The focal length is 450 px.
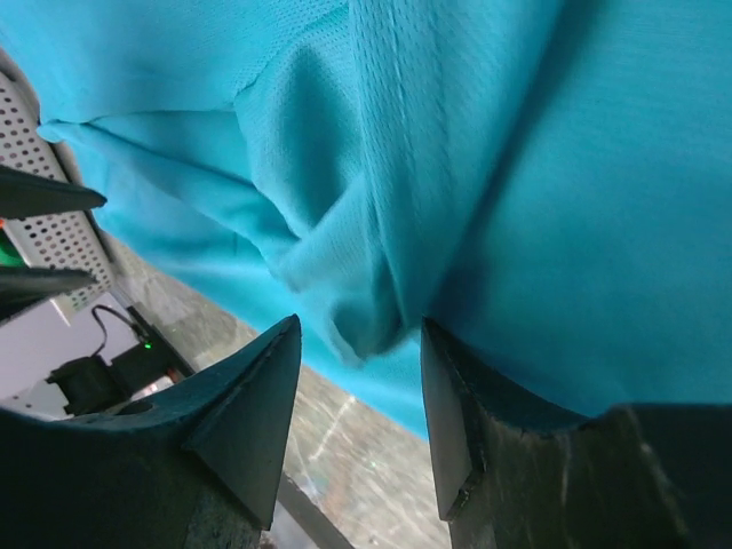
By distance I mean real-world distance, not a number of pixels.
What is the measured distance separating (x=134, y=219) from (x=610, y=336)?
37.1 centimetres

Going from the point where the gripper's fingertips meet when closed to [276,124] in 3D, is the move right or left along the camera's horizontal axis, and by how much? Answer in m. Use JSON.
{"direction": "left", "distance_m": 0.024}

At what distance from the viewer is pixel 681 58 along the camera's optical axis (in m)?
0.072

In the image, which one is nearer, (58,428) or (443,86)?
(58,428)

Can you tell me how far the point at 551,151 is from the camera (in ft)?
0.310

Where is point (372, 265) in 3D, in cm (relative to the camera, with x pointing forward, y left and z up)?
(12.4, 0.1, 0.2)

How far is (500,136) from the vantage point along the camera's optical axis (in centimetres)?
9.3

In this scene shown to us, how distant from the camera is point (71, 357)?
2.882 feet

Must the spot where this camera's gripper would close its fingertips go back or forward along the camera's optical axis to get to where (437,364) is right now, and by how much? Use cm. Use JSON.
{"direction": "back", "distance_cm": 4.0}

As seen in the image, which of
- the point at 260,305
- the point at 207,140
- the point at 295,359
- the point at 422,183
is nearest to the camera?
the point at 422,183

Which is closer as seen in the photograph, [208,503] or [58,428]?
[58,428]

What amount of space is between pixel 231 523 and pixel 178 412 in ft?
0.085

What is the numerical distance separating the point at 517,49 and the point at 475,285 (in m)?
0.064

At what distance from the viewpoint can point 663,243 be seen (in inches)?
3.47

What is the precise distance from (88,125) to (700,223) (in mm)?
398

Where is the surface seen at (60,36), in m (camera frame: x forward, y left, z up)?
(0.288, 0.204, 0.153)

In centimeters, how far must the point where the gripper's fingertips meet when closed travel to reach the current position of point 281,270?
3.4

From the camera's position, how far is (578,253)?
102 mm

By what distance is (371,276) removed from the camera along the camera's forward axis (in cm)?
12.8

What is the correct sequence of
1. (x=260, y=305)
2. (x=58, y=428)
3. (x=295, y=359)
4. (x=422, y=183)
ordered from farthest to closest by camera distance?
(x=260, y=305) > (x=295, y=359) > (x=422, y=183) > (x=58, y=428)

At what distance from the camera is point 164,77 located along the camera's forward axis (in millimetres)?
205

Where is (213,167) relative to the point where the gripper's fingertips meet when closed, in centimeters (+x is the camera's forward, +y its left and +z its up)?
(7.5, 7.6, 7.1)

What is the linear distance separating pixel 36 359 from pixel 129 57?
0.835 meters

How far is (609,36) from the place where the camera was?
0.252 ft

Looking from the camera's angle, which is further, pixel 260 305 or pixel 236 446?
pixel 260 305

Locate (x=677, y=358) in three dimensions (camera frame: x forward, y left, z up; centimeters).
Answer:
(9.7, -6.6, -1.9)

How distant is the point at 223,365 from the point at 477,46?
8.4 cm
